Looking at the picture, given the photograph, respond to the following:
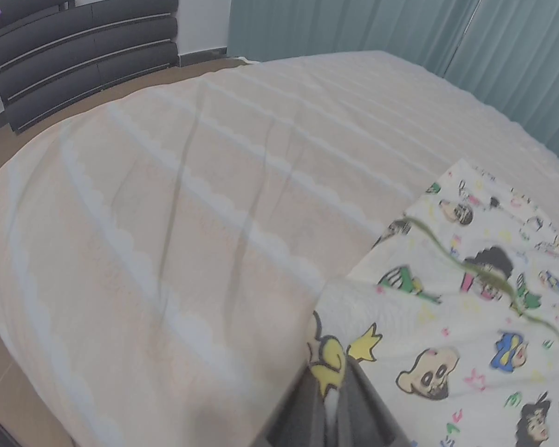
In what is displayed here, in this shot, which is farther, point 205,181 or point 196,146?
point 196,146

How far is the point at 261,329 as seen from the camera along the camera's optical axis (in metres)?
0.135

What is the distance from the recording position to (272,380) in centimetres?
11.5

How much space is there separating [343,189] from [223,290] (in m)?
0.147

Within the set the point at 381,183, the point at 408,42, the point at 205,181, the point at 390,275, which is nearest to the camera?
the point at 390,275

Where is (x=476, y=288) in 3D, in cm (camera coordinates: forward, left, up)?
(15.0, -15.8, -5.4)

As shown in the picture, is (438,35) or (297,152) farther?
(438,35)

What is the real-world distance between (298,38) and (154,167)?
5.796ft

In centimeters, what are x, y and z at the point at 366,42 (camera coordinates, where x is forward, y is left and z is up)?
(119.3, -47.7, 111.6)

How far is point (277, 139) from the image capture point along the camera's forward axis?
27.3 centimetres

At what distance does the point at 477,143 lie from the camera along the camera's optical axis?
1.332ft

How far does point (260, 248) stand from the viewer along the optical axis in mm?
173

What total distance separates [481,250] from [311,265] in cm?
17.3

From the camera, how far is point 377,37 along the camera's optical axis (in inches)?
44.79

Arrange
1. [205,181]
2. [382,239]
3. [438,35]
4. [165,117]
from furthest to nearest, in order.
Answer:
1. [438,35]
2. [165,117]
3. [205,181]
4. [382,239]

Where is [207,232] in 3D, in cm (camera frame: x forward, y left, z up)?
(17.6, 5.2, -0.7)

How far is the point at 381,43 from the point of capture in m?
1.145

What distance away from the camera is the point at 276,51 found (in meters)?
1.623

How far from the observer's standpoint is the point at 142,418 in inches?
3.81

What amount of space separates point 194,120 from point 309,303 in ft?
0.831

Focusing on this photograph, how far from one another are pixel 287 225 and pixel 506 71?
1532 millimetres

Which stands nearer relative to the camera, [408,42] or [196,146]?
[196,146]

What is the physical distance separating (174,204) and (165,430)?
15.3cm
